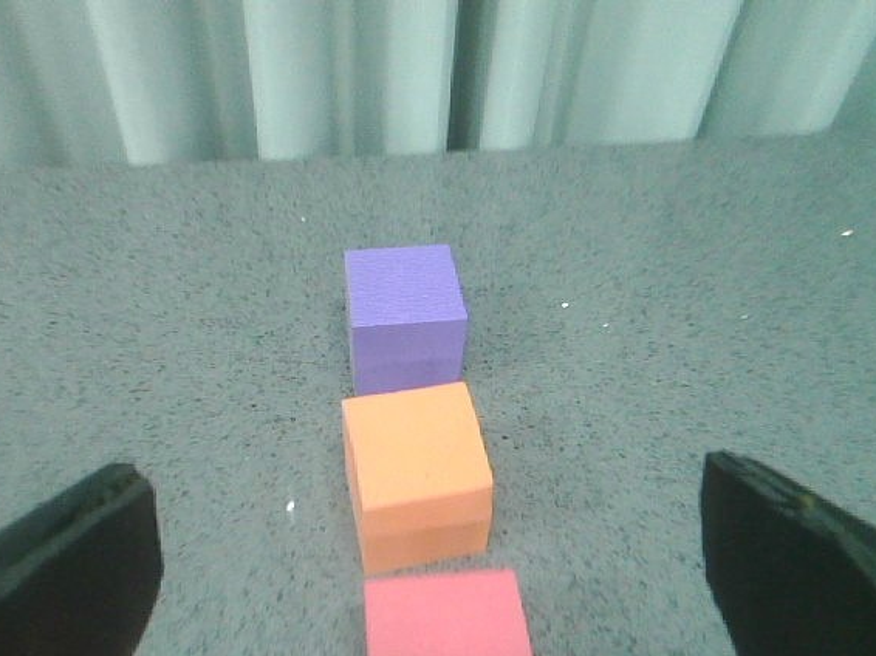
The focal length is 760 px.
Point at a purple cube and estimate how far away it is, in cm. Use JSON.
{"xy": [406, 310], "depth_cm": 39.6}
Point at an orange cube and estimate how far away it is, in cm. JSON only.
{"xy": [420, 478], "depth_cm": 32.3}
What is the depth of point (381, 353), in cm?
40.4
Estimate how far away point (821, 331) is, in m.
0.484
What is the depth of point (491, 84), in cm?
57.6
